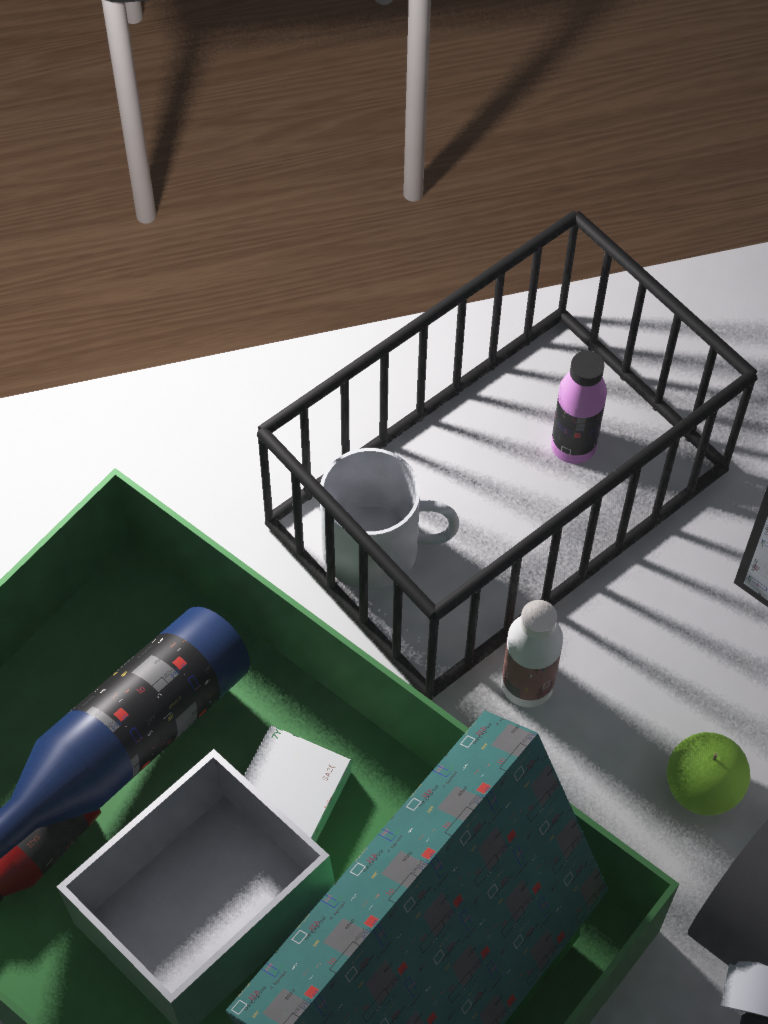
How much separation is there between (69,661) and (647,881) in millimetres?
551

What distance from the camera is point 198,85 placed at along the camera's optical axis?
2894 millimetres

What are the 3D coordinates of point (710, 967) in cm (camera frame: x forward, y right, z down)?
(162.3, 27.0, 37.7)

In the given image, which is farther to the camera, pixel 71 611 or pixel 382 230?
pixel 382 230

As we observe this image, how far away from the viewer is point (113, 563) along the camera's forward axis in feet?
5.915

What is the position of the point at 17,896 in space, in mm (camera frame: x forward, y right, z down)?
(1645, -307, 322)

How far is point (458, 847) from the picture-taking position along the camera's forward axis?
55.70 inches

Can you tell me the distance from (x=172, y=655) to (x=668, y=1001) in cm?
49.9

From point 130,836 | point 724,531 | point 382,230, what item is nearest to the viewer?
point 130,836

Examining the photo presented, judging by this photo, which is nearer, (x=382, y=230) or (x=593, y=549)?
(x=593, y=549)

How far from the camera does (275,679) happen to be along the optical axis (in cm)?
174.6

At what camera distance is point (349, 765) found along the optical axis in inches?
66.20

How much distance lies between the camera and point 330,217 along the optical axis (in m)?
2.774

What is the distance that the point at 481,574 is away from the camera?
5.297 ft

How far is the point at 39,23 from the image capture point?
2952mm

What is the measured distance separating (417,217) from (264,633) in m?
1.162

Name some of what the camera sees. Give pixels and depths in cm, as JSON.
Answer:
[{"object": "bottle", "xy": [579, 409], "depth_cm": 178.2}, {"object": "mug", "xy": [377, 507], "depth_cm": 183.3}]

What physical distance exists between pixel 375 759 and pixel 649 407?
45.3cm
